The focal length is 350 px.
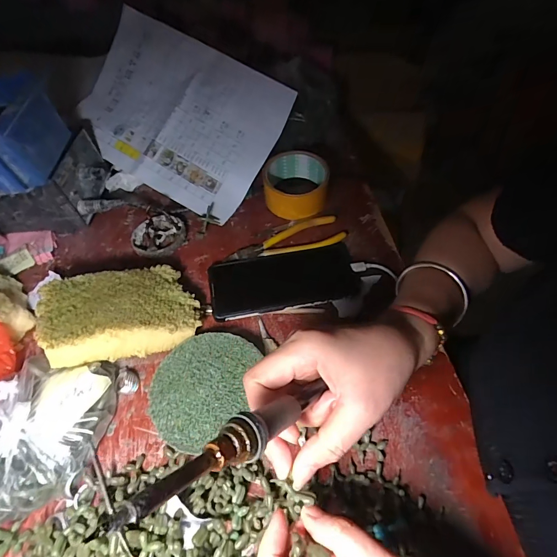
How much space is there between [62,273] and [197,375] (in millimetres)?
238

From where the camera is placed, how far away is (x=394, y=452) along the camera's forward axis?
1.002ft

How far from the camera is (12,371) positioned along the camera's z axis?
0.335 m

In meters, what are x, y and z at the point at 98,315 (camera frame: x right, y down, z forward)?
(-0.165, 0.034, 0.324)

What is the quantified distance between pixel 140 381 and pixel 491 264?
0.361 meters

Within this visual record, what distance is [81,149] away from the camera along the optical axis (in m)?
0.476

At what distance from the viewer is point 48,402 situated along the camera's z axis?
29.9 cm

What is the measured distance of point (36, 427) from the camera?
0.933 feet

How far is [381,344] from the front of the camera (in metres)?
0.232

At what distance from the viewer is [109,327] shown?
315 mm

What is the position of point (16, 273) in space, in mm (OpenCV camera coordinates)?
(-327, -6, 441)

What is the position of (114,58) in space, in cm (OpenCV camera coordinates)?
(-25.2, -33.8, 54.1)

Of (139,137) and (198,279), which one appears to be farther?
(139,137)

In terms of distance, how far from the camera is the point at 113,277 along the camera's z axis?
1.195 ft

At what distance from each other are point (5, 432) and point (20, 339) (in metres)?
0.141

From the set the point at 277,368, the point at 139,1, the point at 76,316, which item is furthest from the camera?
the point at 139,1

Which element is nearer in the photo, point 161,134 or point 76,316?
point 76,316

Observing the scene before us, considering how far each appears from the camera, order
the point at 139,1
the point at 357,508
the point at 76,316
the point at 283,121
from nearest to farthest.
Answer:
the point at 357,508
the point at 76,316
the point at 283,121
the point at 139,1

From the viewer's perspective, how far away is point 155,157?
51.1 centimetres

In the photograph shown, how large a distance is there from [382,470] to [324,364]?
0.144 m

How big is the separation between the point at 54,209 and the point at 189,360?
277 millimetres

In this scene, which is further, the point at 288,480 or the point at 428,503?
the point at 428,503

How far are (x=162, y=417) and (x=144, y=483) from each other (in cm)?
5.2
